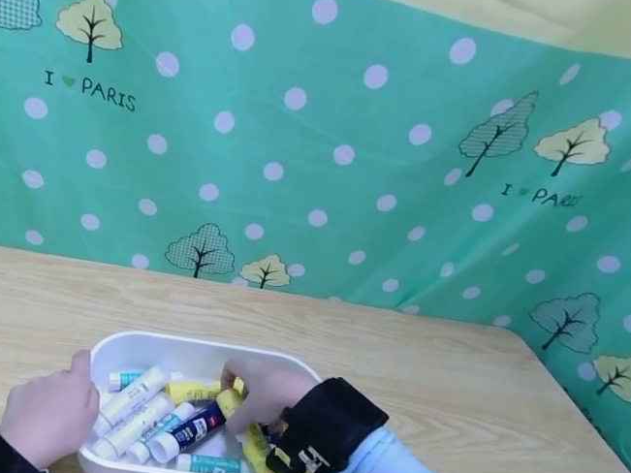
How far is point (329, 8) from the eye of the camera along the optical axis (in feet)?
1.673

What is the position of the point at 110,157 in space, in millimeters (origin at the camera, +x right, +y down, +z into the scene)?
(-261, -115, 548)

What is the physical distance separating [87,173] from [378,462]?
48.8 centimetres

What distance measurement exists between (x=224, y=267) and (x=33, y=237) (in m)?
0.283

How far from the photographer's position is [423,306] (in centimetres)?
77.3

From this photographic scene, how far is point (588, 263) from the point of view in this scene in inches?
30.04

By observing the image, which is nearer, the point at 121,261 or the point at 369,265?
the point at 121,261

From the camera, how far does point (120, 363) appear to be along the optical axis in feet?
1.451

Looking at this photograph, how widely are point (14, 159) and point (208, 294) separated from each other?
1.092 ft

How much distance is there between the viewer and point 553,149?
0.669 m

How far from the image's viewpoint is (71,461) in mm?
355

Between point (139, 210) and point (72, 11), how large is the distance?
0.876ft

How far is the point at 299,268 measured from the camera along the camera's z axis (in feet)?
2.273

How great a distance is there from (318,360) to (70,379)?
33.4cm

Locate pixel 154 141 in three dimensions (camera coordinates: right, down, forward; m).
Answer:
(-0.198, -0.134, 0.544)

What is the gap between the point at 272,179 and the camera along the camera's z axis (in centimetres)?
60.3

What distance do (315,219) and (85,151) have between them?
0.326 metres

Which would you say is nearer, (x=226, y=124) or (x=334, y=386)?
(x=334, y=386)

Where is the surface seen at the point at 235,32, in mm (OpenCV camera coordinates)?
(-88, -247, 502)

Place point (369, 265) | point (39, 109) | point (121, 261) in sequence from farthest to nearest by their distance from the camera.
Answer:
point (369, 265) > point (121, 261) > point (39, 109)

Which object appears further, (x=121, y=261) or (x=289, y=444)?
(x=121, y=261)

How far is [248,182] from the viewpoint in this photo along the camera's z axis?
1.964ft

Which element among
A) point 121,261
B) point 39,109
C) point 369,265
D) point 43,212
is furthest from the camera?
point 369,265
